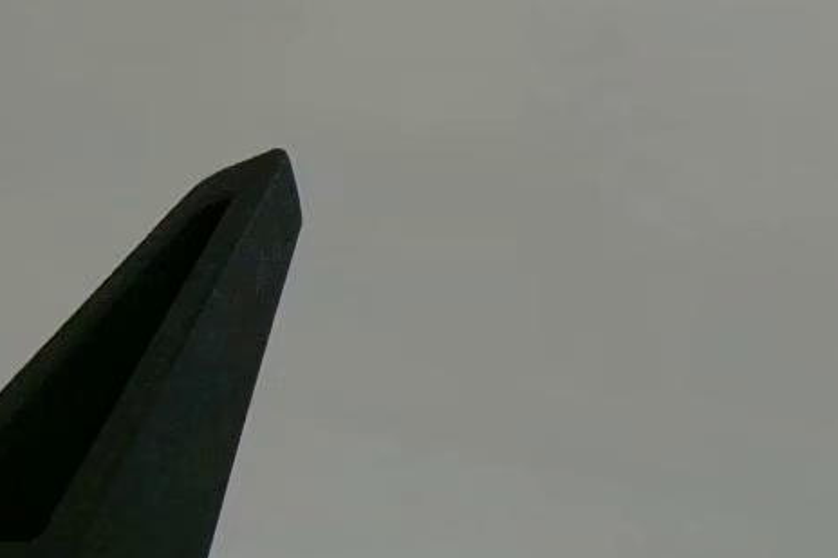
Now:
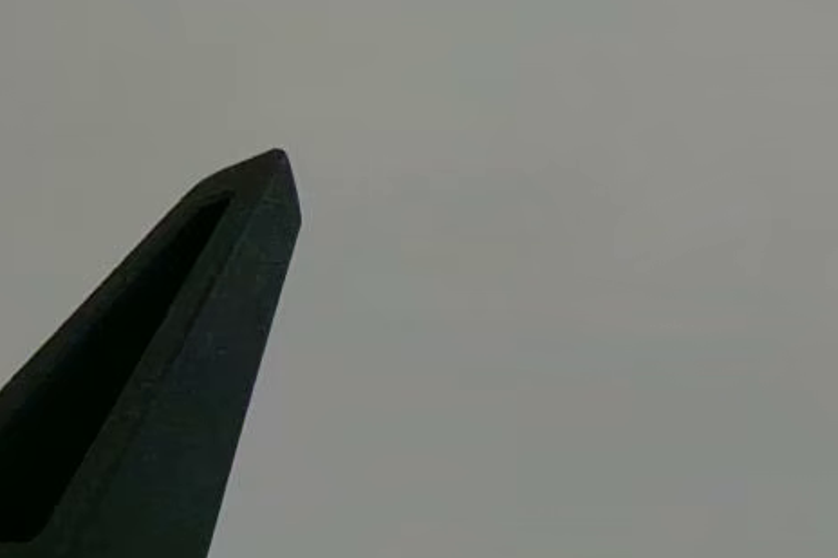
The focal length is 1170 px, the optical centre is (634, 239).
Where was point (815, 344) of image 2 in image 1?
out of view
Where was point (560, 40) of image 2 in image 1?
out of view
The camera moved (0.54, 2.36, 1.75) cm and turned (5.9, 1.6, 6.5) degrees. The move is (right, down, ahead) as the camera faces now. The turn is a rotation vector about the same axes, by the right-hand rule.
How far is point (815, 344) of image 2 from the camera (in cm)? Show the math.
Match in image 1: out of view, so can't triangulate
Depth by eye: about 30.1 cm
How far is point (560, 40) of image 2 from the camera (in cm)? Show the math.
Match in image 1: out of view, so can't triangulate
Depth by eye: about 41.8 cm
